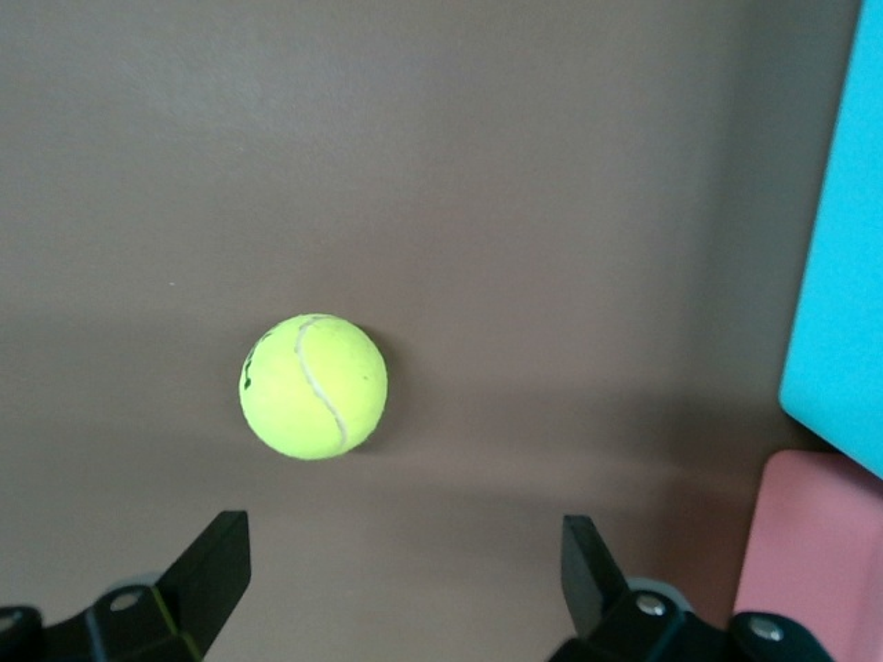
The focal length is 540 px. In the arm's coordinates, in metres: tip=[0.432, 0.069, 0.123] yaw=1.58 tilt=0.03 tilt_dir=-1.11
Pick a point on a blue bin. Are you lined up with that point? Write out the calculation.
Blue bin: pixel (845, 264)
Going straight down, the gripper lands at: (428, 416)
Error right in the image: about 0.189 m
Error up in the image: about 0.079 m
Image right, in the arm's axes = (cos(yaw), sin(yaw)) = (cos(1.58), sin(1.58)) = (-0.009, 1.000)
Image up, in the arm's axes = (-sin(yaw), cos(yaw)) = (-1.000, -0.009)
Move = error right * image right + error up * image up = 0.189 * (-0.009, 1.000) + 0.079 * (-1.000, -0.009) = (-0.081, 0.188) m
New position = tip + move = (0.432, 0.069) + (-0.081, 0.188) = (0.351, 0.257) m
Distance to move = sqrt((-0.081)^2 + 0.188^2) = 0.205 m
Lined up (within 0.02 m)? 0.205 >= 0.02, so no
